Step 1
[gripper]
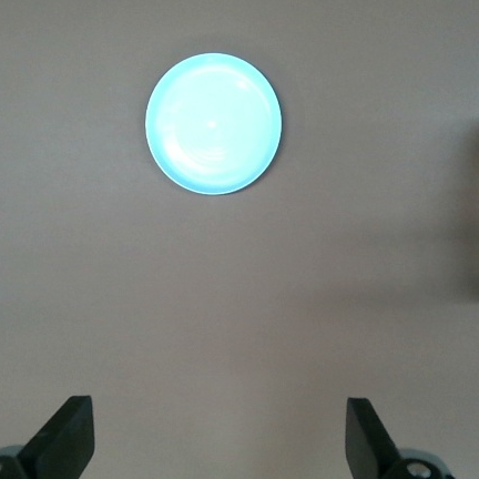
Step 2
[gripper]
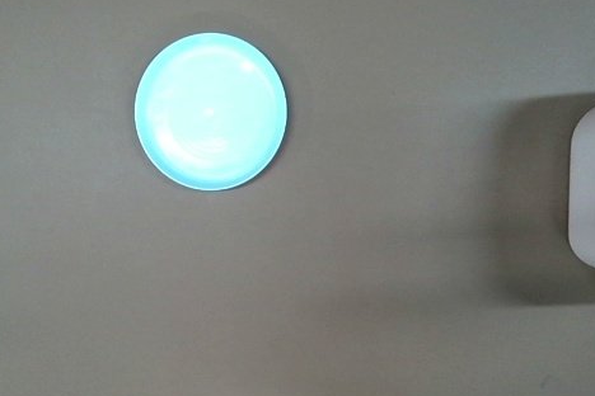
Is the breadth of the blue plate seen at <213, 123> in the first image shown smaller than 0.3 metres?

Yes

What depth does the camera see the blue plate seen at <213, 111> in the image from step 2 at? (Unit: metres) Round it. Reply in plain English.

I'd say 0.60 metres.

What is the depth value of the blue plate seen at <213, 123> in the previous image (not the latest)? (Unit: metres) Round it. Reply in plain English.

About 0.59 metres from the camera.

